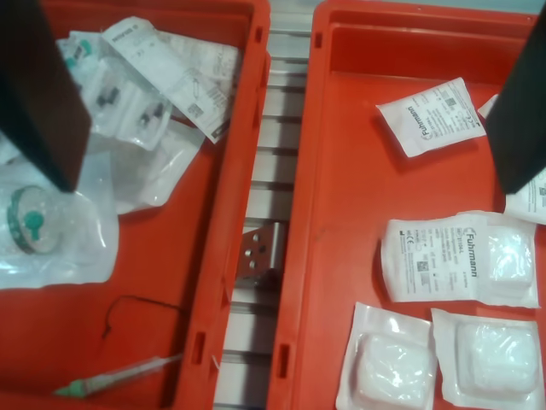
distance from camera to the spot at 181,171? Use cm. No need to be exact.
49 cm

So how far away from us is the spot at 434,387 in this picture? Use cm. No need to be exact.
39 cm

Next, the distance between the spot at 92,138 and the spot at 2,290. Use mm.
146 mm

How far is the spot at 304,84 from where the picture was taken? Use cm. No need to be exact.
55 cm

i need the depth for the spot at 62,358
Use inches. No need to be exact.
16 in

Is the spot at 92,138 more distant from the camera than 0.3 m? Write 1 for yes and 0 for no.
1

